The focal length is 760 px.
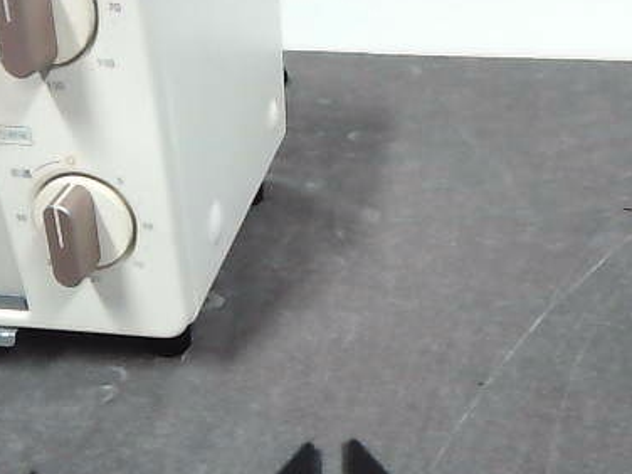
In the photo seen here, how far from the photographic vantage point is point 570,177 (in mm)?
477

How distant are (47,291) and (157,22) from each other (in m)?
0.113

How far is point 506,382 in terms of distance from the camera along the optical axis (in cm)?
30.9

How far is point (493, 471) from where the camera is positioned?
267 mm

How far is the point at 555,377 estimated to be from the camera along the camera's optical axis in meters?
0.312

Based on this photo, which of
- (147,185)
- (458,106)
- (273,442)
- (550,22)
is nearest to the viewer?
(147,185)

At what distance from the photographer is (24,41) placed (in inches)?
8.70

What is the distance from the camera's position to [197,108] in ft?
0.937

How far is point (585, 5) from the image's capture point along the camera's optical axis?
0.648 meters

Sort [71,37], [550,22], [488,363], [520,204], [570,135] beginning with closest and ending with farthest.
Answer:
[71,37]
[488,363]
[520,204]
[570,135]
[550,22]

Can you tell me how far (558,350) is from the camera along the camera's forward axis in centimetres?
32.6

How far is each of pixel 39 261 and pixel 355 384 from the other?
13.2 cm

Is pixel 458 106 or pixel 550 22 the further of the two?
pixel 550 22

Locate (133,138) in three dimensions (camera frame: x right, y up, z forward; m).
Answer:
(-0.059, 0.032, 0.251)

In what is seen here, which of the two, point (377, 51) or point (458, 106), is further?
point (377, 51)

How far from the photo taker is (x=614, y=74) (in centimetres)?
64.4

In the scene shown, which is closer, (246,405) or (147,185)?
(147,185)

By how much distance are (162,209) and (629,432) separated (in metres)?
0.193

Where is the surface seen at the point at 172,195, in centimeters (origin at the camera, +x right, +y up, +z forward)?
(-5.0, 1.4, 26.4)

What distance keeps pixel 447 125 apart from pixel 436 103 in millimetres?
43

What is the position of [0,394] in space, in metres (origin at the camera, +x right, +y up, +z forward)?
(-0.128, -0.064, 0.307)

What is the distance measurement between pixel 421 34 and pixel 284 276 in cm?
37.6

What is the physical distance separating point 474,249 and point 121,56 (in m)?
0.228
